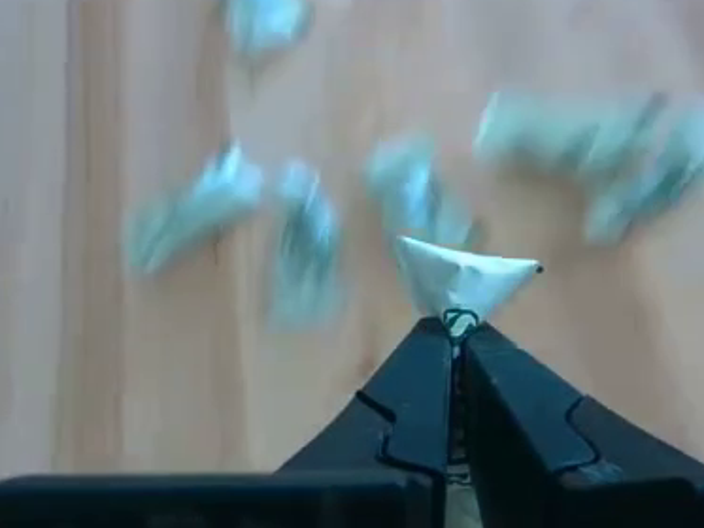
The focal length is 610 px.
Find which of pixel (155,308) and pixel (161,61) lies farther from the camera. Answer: pixel (161,61)
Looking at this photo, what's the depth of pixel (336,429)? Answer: 0.068 m
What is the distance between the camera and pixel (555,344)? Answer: 0.186 m
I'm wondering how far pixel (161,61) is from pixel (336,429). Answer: 0.239 m
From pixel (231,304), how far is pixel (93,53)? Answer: 0.142 m
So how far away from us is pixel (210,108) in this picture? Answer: 0.252 m
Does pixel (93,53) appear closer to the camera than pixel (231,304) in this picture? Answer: no
